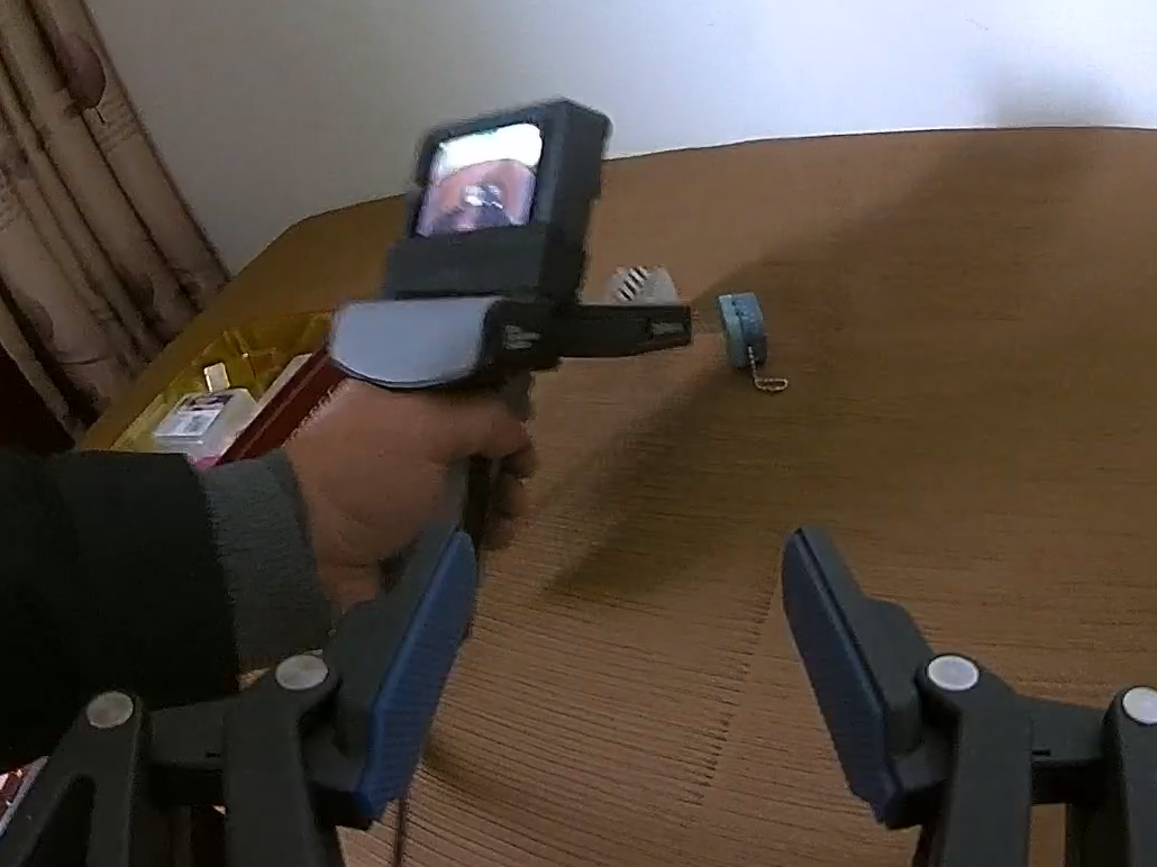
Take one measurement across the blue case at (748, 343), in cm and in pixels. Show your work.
Physical span ≈ 5.8 cm
Edge pixels: (730, 293), (766, 394)
Apparent span = √((766 − 730)² + (394 − 293)²) = 107 px
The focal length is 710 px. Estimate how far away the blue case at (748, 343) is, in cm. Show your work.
Depth = focal length × physical span / apparent span = 710 × 5.8 / 107 = 38.5 cm
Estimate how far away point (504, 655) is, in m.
0.279
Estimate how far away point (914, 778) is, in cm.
6.5
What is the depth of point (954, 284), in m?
0.384
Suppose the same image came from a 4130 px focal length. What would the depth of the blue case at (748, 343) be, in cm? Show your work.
Depth = focal length × physical span / apparent span = 4130 × 5.8 / 107 = 223.9 cm
